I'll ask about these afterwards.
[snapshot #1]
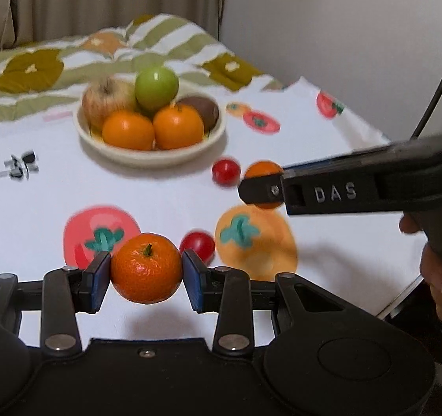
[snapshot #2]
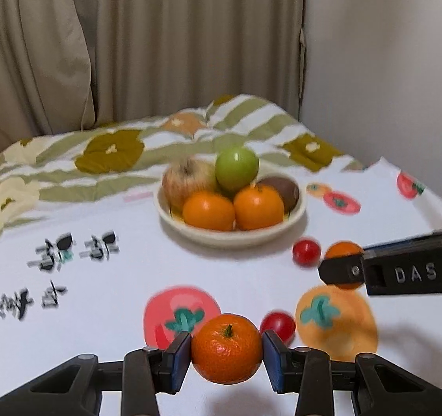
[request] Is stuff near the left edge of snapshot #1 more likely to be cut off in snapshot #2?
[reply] no
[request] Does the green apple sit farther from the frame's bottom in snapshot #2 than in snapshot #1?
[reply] no
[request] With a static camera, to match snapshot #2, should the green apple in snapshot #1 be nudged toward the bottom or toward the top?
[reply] toward the bottom
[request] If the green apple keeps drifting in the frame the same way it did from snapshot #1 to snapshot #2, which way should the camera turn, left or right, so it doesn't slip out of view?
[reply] right
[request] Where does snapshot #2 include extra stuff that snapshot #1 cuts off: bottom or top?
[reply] top
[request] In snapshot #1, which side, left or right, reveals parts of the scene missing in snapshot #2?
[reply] right
